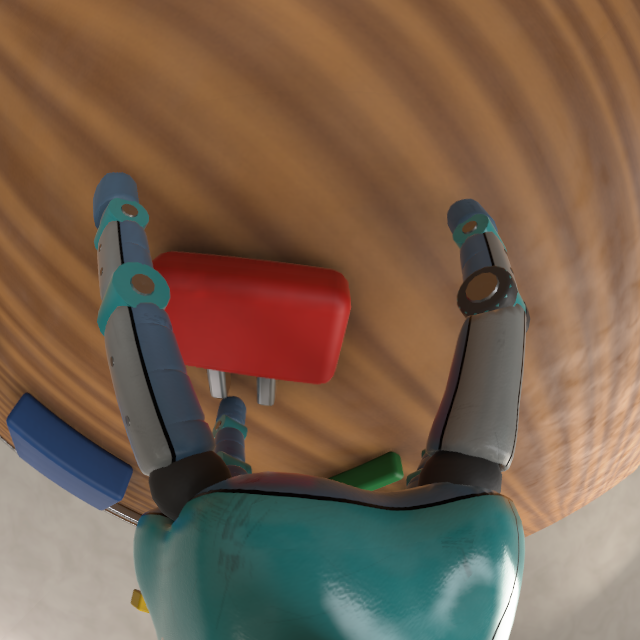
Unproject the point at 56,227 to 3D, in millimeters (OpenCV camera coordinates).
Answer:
(-148, -52, 112)

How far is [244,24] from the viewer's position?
68mm

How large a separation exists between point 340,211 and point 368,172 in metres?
0.02

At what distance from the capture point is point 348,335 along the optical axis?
15.0 centimetres

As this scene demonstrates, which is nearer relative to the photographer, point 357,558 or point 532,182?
point 357,558

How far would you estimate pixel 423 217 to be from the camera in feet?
0.37

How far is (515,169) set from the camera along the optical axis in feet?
0.32

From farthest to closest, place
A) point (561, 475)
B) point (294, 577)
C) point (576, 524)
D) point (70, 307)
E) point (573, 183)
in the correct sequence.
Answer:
point (576, 524) > point (561, 475) > point (70, 307) > point (573, 183) > point (294, 577)

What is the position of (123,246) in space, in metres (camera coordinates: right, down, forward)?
(-0.047, -0.018, 0.058)

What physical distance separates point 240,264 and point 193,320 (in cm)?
2.9

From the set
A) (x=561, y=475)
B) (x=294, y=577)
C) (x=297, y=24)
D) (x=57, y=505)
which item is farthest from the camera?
(x=57, y=505)

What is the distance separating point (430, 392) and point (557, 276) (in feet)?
0.35

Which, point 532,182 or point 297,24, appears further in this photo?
point 532,182

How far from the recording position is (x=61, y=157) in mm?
91

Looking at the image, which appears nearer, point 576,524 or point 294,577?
point 294,577

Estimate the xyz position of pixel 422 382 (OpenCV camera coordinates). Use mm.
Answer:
(63, 38, 169)

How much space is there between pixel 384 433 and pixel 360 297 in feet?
0.38

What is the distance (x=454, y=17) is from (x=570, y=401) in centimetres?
29.2

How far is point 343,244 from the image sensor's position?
4.82 inches

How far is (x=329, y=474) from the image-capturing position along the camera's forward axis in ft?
0.78

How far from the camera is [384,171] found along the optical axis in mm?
104

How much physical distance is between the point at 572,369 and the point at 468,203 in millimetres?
186

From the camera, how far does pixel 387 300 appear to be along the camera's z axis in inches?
5.42
